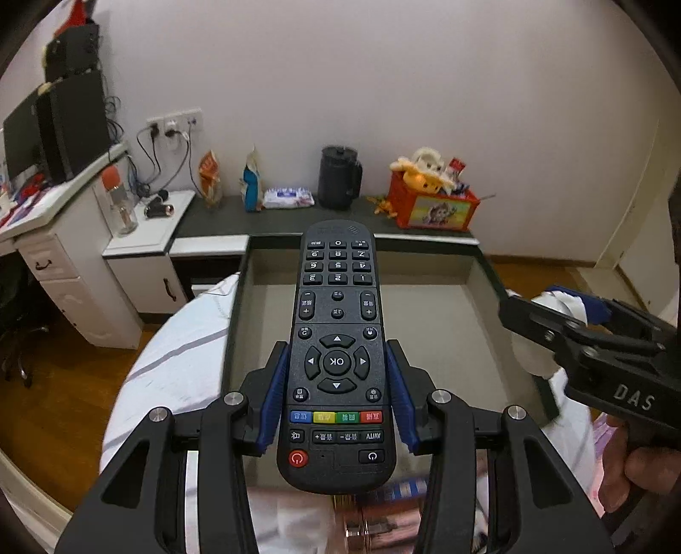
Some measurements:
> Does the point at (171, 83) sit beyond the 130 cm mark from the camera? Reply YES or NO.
NO
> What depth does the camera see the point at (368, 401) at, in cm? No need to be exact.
9
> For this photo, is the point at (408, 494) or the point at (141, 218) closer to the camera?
point at (408, 494)
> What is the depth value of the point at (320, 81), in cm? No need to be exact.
74
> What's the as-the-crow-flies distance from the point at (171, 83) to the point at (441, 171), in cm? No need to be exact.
105
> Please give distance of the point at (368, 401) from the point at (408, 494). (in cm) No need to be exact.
13
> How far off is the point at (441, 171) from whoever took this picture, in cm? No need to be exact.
80
